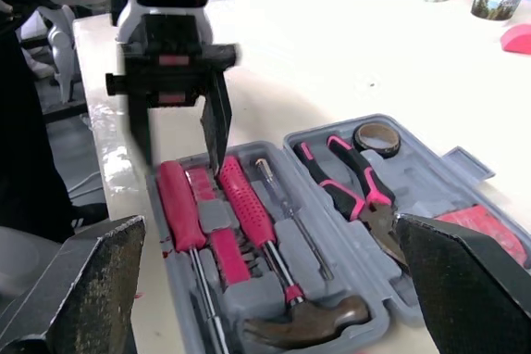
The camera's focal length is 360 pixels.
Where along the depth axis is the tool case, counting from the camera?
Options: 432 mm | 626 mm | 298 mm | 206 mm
298 mm
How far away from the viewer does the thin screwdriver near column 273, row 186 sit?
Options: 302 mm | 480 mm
302 mm
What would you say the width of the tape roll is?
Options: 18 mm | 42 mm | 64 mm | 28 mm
42 mm
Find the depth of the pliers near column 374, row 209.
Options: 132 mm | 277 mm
277 mm
